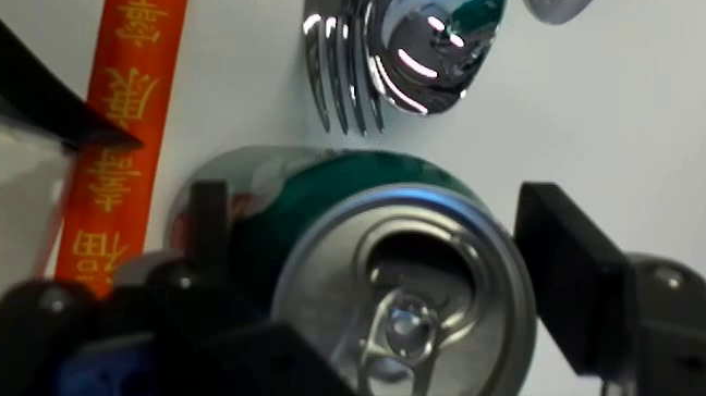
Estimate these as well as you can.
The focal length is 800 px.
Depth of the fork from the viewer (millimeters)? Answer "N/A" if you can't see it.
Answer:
275 mm.
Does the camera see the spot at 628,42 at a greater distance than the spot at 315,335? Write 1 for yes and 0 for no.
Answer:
1
